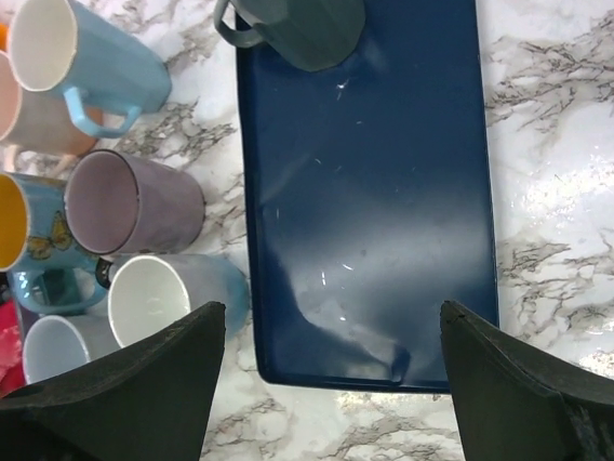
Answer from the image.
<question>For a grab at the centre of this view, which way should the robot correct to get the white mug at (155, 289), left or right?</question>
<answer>Left.</answer>
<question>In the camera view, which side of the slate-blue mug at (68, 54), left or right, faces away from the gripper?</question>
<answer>Left.</answer>
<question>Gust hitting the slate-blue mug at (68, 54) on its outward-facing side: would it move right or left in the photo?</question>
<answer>Right.</answer>
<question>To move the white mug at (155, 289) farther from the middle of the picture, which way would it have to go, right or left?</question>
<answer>Left.</answer>
